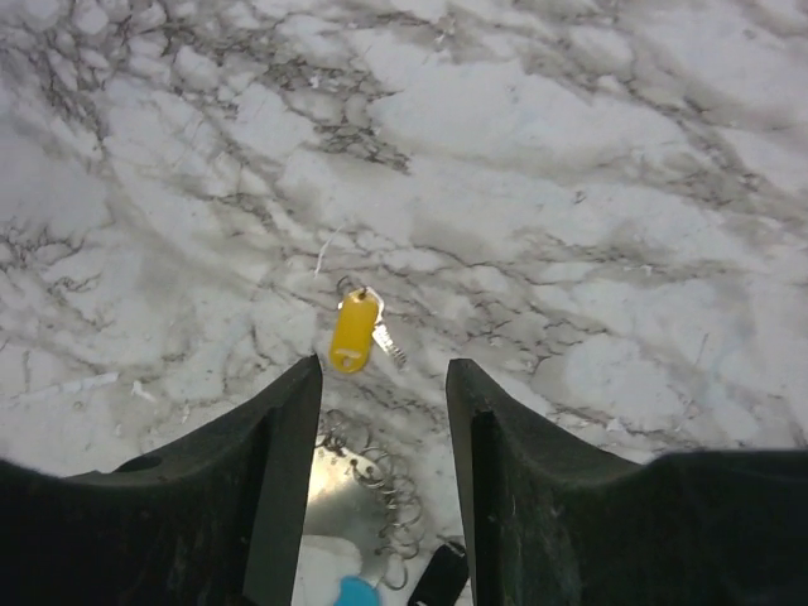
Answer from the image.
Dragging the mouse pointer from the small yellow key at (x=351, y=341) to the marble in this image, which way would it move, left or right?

right

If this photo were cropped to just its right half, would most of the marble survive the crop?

yes

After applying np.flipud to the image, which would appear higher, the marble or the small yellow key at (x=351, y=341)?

the small yellow key

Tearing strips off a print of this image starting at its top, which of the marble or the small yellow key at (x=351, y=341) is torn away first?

the marble

